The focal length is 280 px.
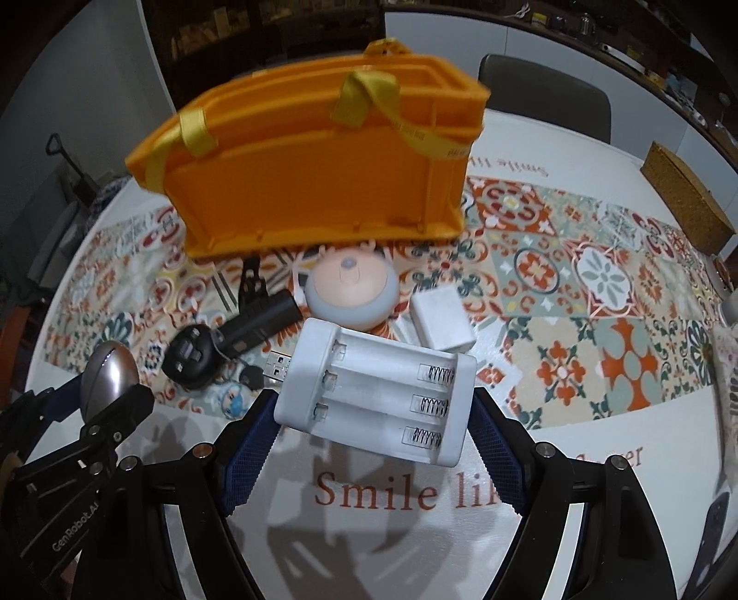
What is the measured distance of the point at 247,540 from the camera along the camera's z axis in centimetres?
14.3

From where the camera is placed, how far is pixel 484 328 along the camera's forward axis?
8.36 inches

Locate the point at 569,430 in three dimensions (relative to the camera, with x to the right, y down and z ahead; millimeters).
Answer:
(149, 86, 166)

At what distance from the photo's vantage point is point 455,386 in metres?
0.103

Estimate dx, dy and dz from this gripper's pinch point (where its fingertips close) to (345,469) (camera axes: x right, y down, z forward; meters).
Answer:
(-0.019, 0.064, 0.040)

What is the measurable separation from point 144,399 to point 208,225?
191 millimetres

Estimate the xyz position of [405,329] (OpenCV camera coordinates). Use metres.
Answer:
(0.025, 0.009, 0.216)

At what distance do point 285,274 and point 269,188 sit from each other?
0.081 meters

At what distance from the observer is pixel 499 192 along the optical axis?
29.6cm

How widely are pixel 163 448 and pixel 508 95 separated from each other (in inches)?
31.11

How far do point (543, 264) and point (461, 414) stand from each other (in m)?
0.214

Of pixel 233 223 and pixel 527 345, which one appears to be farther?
pixel 233 223

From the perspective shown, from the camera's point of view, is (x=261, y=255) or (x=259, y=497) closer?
(x=259, y=497)

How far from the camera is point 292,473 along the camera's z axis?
169 mm

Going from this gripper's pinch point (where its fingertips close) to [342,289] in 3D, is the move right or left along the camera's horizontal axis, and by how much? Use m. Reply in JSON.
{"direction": "left", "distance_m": 0.023}

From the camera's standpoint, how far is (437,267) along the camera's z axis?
0.243 m

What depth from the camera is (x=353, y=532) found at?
0.148m

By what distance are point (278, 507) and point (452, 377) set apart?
0.498 feet

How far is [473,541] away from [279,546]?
0.434 feet

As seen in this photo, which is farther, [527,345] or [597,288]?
[597,288]

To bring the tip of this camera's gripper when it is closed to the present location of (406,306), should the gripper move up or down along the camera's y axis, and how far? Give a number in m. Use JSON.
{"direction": "up", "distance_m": 0.046}

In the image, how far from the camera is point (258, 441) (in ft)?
0.288

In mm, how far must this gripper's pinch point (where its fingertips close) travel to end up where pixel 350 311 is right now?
79

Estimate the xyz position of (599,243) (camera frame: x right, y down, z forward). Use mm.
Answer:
(272, -90, 254)

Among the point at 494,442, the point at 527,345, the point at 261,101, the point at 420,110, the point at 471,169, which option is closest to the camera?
the point at 494,442

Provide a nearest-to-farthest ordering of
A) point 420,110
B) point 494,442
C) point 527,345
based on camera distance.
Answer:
point 494,442
point 420,110
point 527,345

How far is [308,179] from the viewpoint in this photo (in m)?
0.200
